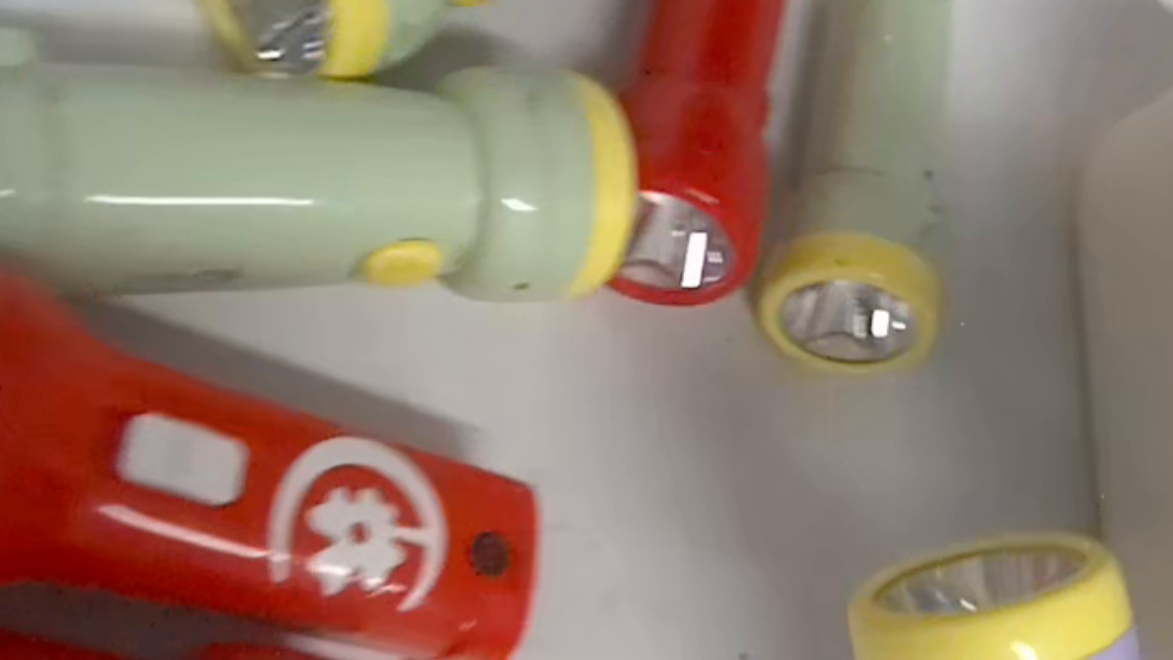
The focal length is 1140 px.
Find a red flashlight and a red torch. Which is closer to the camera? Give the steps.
Red flashlight: pixel (698, 105), depth ≈ 25.5 cm
Red torch: pixel (21, 457), depth ≈ 15.9 cm
Compare the depths: 15.9 < 25.5
Closer: red torch
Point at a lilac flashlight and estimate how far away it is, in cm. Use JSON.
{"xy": [991, 633], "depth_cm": 17.4}
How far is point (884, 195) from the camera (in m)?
0.28
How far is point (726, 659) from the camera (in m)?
0.28
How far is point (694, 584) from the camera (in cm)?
27.5
